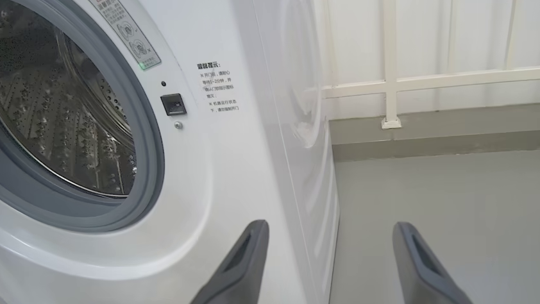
1. What distance separates the spot at (x=533, y=288) from the camera?
Options: 50.0 cm | 23.7 cm | 5.3 cm | 11.2 cm
50.0 cm
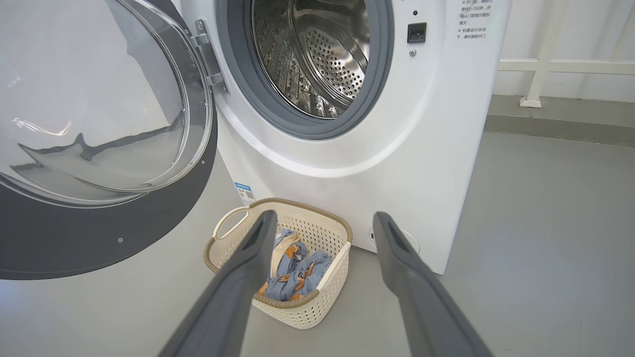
2. What distance separates the spot at (x=255, y=183) from the camera?
Options: 65.1 cm | 35.9 cm
65.1 cm
